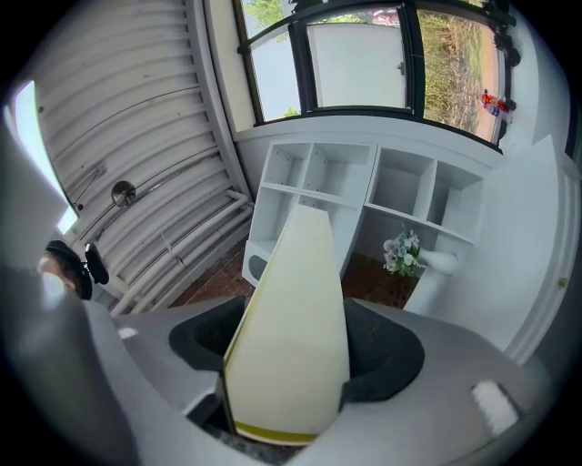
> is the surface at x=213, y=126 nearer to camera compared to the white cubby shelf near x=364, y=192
No.
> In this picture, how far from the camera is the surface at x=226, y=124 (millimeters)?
1103 mm.
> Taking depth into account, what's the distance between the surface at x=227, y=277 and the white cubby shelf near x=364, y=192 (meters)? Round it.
1.32 m.
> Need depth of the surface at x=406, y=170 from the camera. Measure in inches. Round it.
21 in.
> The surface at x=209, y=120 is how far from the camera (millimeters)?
1066 mm.
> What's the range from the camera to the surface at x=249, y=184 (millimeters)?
1601 mm.
